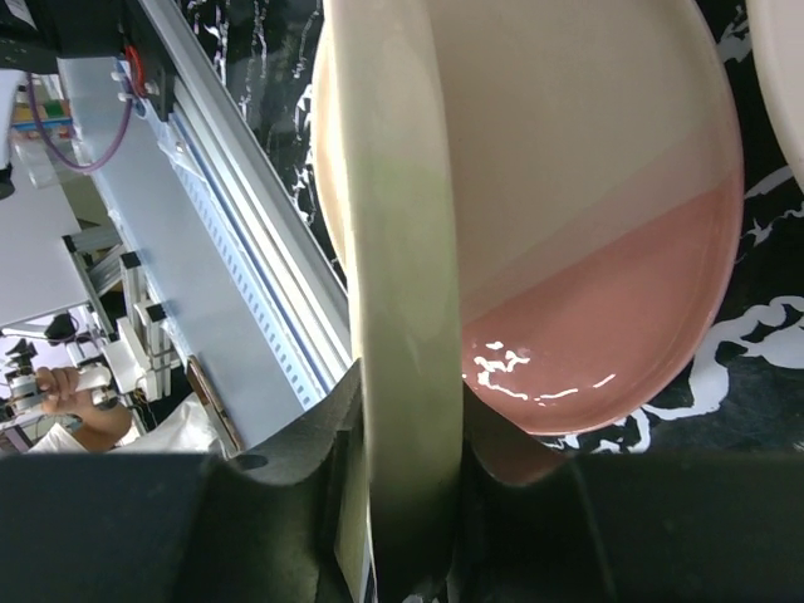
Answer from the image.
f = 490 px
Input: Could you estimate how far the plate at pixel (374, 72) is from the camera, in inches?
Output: 2.8
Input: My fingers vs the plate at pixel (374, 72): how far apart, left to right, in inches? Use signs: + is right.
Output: -0.1
